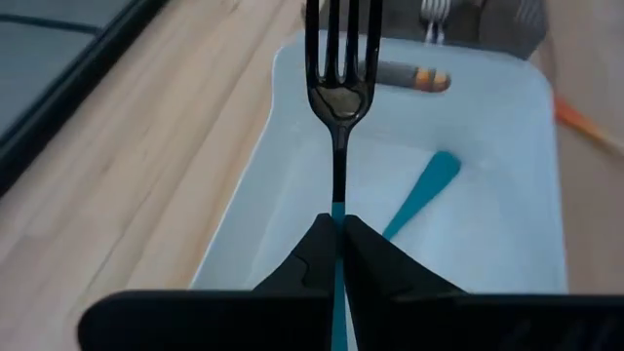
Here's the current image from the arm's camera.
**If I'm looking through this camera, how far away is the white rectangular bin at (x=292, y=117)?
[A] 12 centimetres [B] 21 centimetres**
[B]

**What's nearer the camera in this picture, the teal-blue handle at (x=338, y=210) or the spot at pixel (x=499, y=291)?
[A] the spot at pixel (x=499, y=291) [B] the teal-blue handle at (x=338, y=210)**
[B]

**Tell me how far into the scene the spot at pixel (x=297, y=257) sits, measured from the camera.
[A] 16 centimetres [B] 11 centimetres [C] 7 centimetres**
[C]

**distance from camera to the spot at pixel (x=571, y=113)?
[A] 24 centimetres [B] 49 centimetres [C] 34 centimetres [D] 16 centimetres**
[A]

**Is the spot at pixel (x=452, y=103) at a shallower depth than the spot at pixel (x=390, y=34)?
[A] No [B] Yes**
[B]

